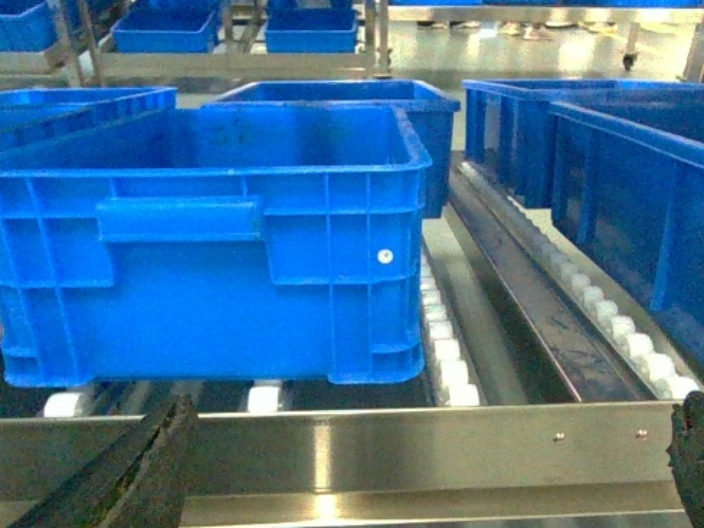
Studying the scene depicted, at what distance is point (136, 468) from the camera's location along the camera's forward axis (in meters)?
0.079

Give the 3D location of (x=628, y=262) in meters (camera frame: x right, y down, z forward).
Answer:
(0.278, -0.001, 0.567)

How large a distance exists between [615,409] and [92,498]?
0.373 meters

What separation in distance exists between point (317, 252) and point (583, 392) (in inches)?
8.84

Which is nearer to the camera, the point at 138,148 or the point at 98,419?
the point at 98,419

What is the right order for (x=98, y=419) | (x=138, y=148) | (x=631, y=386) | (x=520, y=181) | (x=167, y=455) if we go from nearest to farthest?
(x=167, y=455) < (x=98, y=419) < (x=631, y=386) < (x=138, y=148) < (x=520, y=181)

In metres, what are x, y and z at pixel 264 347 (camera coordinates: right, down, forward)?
(-0.064, 0.061, 0.419)

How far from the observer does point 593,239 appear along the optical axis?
65.9 centimetres

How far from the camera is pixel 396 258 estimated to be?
38.8 centimetres

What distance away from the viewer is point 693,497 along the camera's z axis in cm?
8.7

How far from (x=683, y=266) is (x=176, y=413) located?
1.561 ft

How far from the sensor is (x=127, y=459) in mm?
80

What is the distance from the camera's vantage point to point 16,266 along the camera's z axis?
0.391 meters

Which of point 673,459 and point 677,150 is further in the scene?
point 677,150

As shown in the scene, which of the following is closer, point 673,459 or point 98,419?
point 673,459

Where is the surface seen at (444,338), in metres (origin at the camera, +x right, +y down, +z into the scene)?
(0.082, 0.068, 0.511)

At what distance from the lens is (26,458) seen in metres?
0.381

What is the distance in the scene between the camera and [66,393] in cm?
42.7

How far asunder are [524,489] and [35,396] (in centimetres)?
37.8

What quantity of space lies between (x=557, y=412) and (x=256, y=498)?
218 millimetres

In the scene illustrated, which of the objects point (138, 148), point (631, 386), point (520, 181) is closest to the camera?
point (631, 386)

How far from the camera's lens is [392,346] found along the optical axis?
0.406 metres

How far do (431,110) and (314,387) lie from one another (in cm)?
46.3
